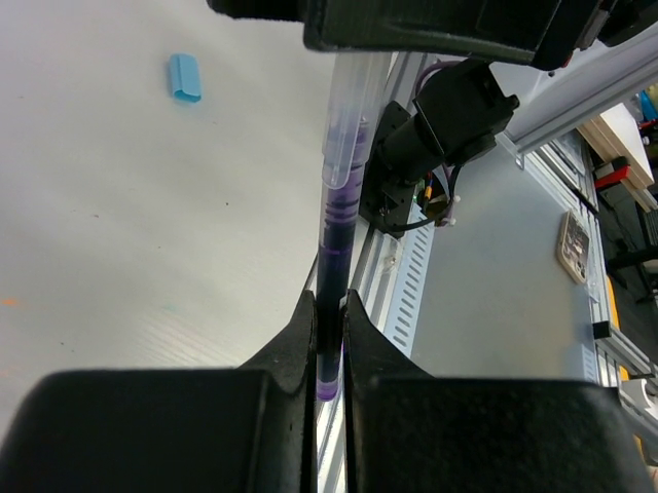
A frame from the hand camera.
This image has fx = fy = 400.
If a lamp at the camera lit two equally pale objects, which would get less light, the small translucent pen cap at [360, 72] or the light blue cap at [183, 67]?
The light blue cap.
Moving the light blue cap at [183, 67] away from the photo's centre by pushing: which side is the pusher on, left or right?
Right.
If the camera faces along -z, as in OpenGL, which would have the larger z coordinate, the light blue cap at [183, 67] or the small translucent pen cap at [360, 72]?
The small translucent pen cap.
